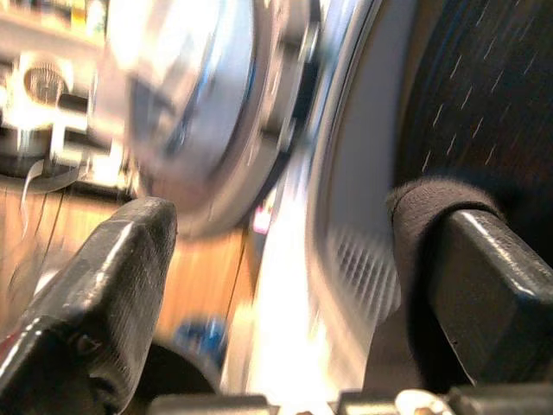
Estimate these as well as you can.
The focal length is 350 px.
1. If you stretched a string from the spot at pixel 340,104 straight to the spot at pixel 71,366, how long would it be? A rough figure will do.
10 inches
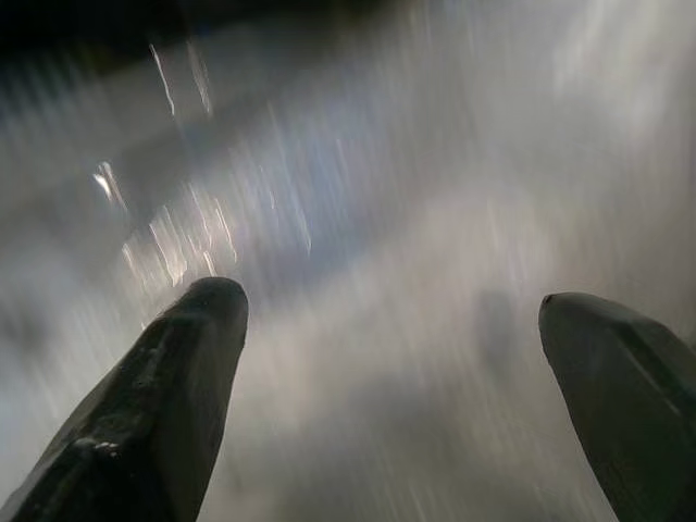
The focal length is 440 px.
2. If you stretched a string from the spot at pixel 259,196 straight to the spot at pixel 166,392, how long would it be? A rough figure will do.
4 inches
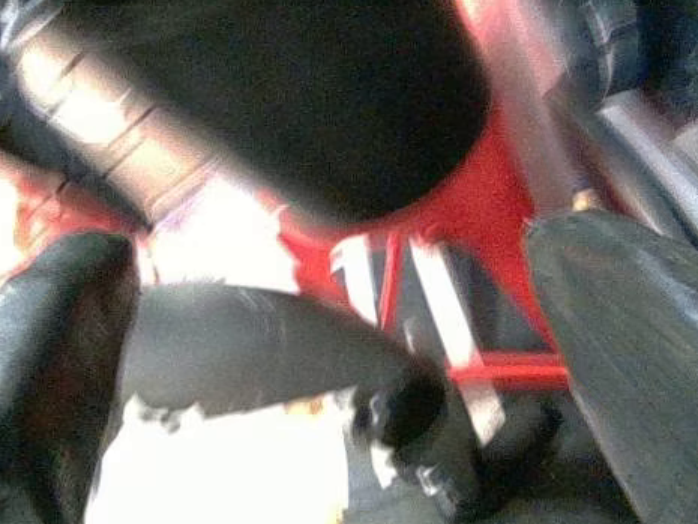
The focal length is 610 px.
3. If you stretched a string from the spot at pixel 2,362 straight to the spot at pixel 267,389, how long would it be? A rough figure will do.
13 inches
